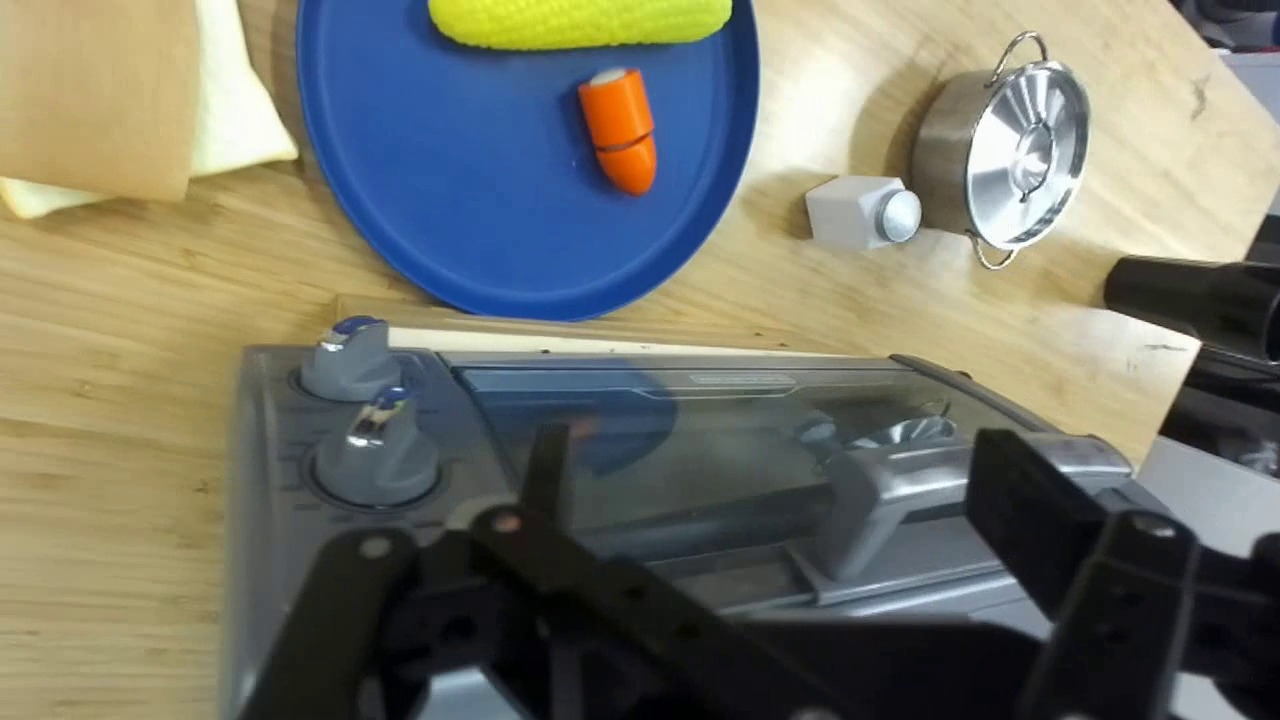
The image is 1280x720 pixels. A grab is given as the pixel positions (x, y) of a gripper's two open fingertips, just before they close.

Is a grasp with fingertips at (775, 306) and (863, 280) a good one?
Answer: No

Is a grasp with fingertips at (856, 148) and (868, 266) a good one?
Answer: Yes

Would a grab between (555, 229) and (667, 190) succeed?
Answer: No

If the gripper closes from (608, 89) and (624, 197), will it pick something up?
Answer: No

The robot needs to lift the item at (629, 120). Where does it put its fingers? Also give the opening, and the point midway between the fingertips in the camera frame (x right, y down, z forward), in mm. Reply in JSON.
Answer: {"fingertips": [[573, 170], [658, 120]], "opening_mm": 57, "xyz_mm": [-13, -119, 398]}

